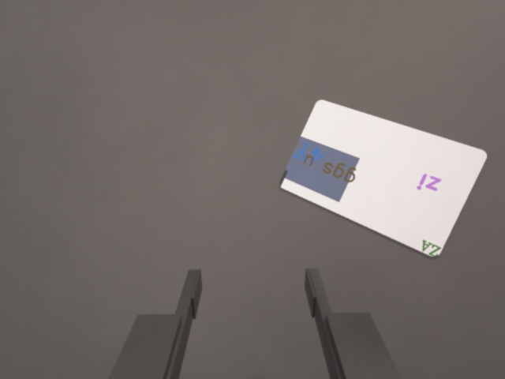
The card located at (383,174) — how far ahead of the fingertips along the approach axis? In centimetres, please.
That'd be 3.8 centimetres.
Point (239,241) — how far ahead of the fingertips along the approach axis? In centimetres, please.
That'd be 5.0 centimetres.
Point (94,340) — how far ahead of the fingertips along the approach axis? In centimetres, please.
That'd be 5.4 centimetres.
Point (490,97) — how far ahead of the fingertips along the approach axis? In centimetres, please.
That'd be 3.9 centimetres.
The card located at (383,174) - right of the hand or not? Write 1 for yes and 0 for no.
1
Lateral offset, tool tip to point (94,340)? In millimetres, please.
108 millimetres to the left, approximately.
